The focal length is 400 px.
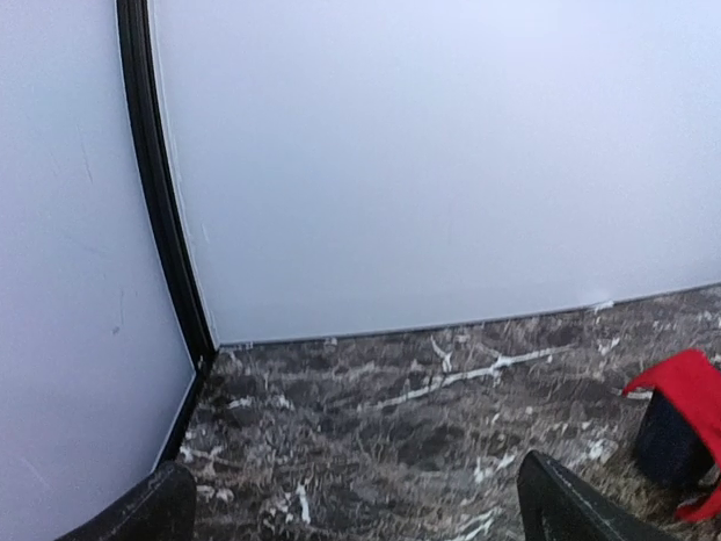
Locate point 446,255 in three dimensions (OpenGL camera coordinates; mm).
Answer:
(113, 19, -516)

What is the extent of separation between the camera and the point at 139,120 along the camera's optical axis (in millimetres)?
402

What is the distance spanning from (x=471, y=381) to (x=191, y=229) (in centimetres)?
39.0

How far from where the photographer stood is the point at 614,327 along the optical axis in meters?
0.467

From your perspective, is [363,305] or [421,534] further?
[363,305]

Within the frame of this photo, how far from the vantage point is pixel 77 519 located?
221 millimetres

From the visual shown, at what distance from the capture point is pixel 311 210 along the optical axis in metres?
0.486

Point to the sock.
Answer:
(694, 401)

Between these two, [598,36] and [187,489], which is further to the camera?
[598,36]

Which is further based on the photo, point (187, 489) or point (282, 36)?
point (282, 36)

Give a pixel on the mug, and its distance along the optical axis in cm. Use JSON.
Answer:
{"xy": [669, 447], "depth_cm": 22.9}

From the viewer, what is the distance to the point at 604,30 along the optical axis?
0.401 meters

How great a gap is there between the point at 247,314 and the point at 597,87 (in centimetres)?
57.6

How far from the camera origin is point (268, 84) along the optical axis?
42.3 centimetres

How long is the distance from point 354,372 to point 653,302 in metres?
0.478

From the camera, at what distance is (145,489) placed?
0.224ft

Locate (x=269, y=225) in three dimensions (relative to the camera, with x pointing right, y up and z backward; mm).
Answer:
(-114, 56, -490)

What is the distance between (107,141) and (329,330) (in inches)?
14.77

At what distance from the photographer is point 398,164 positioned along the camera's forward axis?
468 millimetres
